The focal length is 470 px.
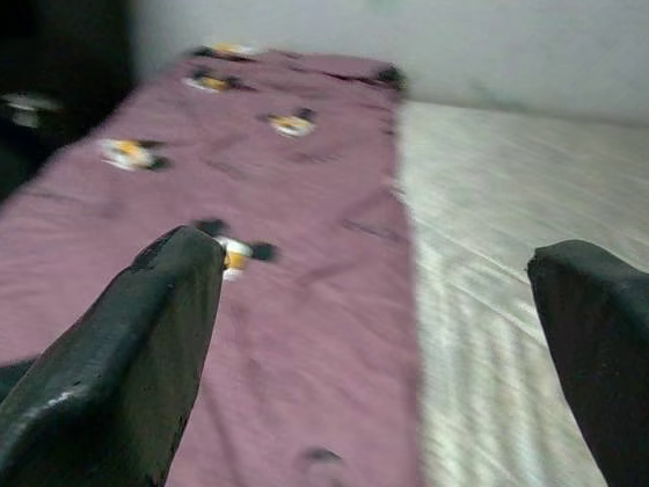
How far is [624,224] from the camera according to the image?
0.845 metres

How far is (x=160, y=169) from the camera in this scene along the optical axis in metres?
0.845

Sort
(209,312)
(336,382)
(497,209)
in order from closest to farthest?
(209,312) < (336,382) < (497,209)

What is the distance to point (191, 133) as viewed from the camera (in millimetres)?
952

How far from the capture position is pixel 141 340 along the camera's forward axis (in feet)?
0.204

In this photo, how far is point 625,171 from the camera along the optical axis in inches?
41.00

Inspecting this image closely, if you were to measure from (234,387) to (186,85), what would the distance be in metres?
0.876

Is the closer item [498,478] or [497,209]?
[498,478]

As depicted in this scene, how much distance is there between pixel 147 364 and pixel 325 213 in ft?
2.283

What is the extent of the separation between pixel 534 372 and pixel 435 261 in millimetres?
218

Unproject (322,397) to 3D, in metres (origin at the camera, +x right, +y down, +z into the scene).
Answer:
(-0.002, 0.153, 0.476)

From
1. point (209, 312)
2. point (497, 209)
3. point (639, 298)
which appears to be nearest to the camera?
point (639, 298)

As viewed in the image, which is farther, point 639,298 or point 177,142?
point 177,142

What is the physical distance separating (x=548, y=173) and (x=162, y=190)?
0.775 meters

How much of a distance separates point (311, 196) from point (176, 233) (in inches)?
27.96

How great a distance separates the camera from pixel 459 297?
2.134ft

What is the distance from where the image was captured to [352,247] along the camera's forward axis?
689 millimetres

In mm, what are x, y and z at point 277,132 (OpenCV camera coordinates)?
(-97, -229, 982)

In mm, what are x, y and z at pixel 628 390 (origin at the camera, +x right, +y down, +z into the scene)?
(44, 21, 68)

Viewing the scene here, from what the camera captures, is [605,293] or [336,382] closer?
[605,293]

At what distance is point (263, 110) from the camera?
3.477 ft

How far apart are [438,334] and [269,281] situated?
22.6cm

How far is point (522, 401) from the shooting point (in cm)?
51.7
